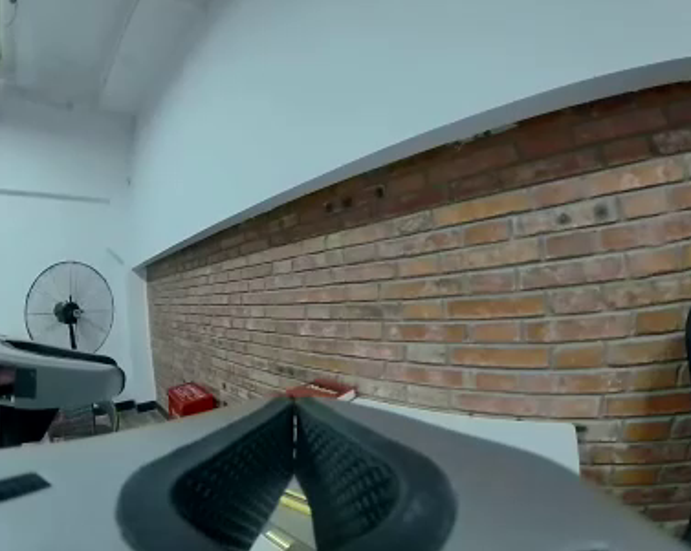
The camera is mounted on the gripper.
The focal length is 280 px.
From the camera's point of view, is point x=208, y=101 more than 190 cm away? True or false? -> False
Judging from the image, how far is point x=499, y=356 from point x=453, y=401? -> 16.4 cm
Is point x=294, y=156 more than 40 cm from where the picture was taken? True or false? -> True
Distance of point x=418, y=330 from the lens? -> Looks like 72.3 cm.
